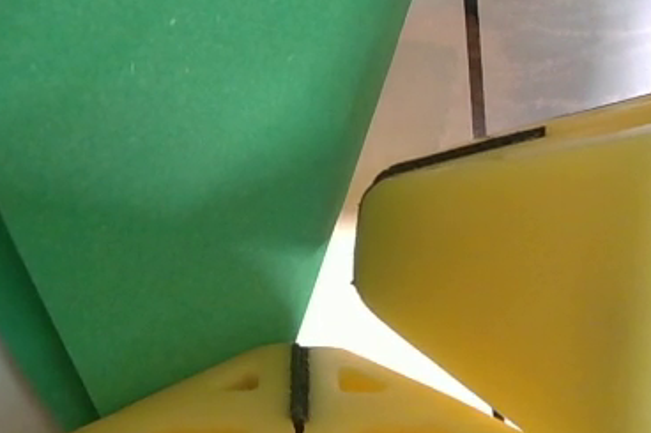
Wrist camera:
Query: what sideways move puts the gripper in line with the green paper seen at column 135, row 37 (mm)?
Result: left: 16 millimetres
